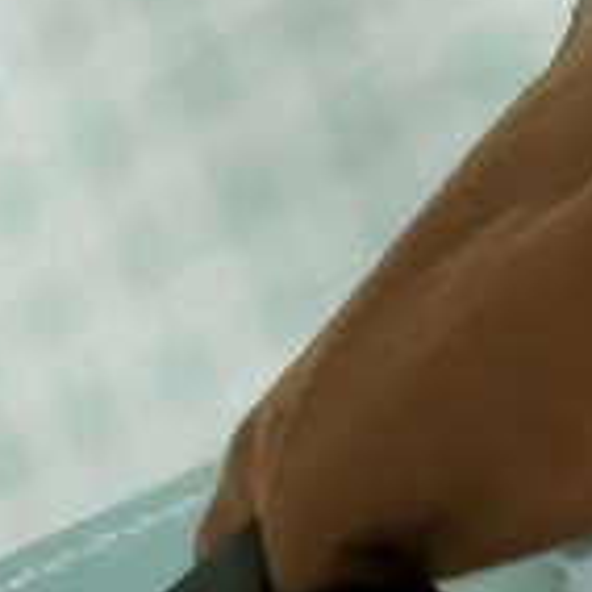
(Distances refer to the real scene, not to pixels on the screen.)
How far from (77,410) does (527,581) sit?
314 mm

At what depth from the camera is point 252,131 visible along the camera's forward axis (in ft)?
1.95

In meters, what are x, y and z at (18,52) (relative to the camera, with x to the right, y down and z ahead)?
(-0.188, -0.165, 0.657)

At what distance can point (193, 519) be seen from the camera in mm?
616

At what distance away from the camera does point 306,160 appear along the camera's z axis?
58.3 cm

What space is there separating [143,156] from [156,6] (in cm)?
9.4

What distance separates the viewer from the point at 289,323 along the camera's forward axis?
589mm

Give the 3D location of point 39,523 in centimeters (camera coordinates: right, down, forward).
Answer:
(-18.0, 16.0, 66.2)

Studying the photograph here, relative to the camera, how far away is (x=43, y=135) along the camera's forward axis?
651 millimetres

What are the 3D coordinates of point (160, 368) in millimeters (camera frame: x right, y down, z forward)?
(-89, 48, 623)

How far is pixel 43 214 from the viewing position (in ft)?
2.14

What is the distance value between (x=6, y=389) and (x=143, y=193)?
17.5 cm

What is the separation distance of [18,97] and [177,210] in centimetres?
14.4

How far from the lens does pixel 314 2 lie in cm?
57.8

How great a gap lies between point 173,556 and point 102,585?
0.06 metres

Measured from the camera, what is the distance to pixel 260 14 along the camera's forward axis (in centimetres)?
59.1

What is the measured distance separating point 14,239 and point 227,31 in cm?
20.6

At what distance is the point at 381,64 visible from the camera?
0.56m
